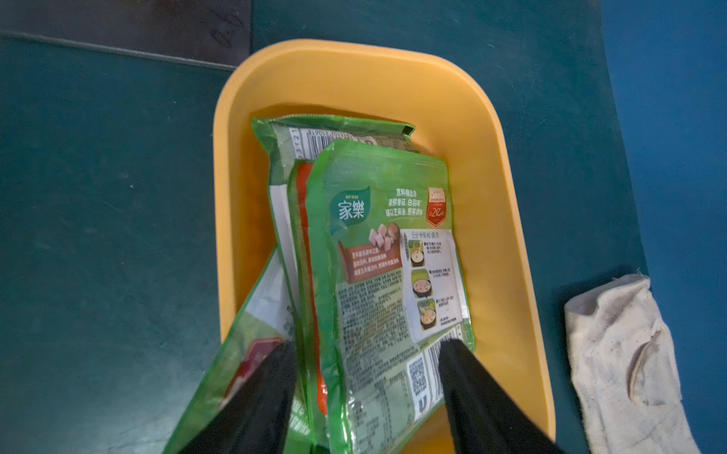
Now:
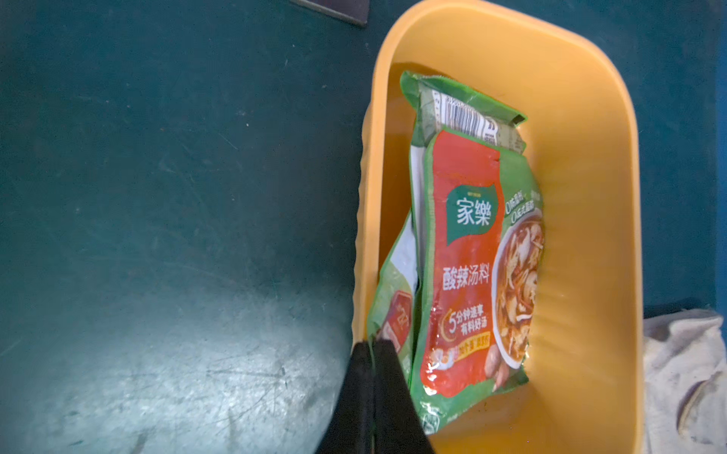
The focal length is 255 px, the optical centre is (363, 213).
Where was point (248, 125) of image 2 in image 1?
[134, 187]
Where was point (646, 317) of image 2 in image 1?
[580, 293]
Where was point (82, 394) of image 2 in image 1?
out of view
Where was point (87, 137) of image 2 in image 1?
out of view
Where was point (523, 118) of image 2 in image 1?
[411, 128]
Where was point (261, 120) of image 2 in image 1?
[147, 179]
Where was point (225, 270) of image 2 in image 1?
[120, 337]
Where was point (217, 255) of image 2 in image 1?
[109, 322]
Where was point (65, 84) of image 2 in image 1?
out of view
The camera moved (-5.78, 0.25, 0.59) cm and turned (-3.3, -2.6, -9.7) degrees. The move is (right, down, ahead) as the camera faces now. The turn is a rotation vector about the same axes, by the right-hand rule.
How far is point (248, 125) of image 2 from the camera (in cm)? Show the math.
Same point in image 1: (134, 187)
Lens distortion: small
With the camera's turn undone = (134, 187) rotated by (3.3, 2.6, 9.7) degrees = (160, 137)
Parallax in x = 160 − 248 = -88 px
Pixels from centre = 160 − 363 = -203 px
Depth = (focal length × move right − pixels from centre × move ahead) / parallax = (255 × (-5.78) − (-203) × 0.59) / (-88) = (-1473.9 − (-119.77)) / (-88) = -1354.13 / (-88) = 15.4 cm
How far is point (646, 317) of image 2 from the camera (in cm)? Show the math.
Same point in image 1: (580, 293)
Lens distortion: small
With the camera's turn undone = (580, 293) rotated by (3.3, 2.6, 9.7) degrees = (580, 317)
Parallax in x = 580 − 646 = -66 px
Pixels from centre = 580 − 363 = 217 px
Depth = (focal length × move right − pixels from centre × move ahead) / parallax = (255 × (-5.78) − 217 × 0.59) / (-66) = (-1473.9 − 128.03) / (-66) = -1601.93 / (-66) = 24.3 cm
